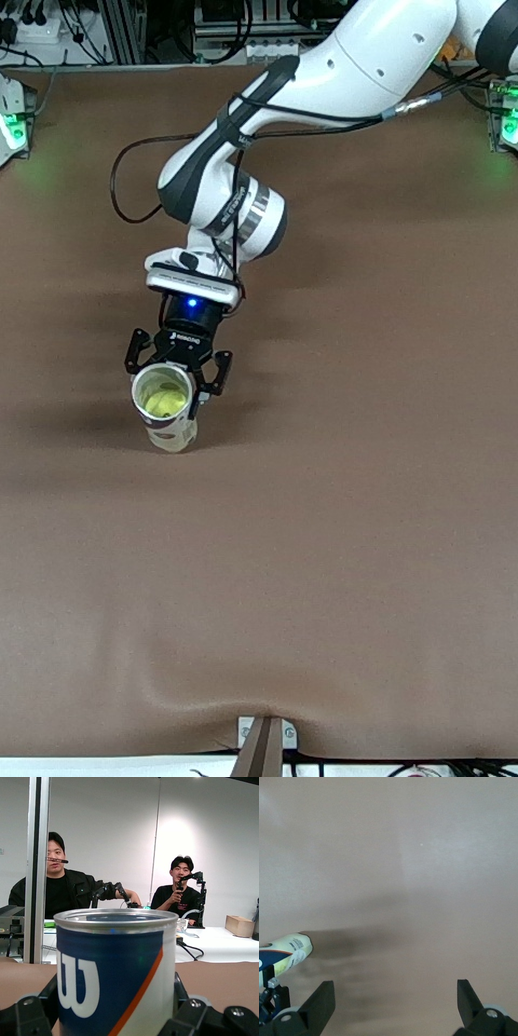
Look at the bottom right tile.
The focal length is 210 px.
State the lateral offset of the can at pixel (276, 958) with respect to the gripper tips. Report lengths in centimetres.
left: 25.9 centimetres
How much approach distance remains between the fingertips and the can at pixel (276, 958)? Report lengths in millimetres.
255 millimetres
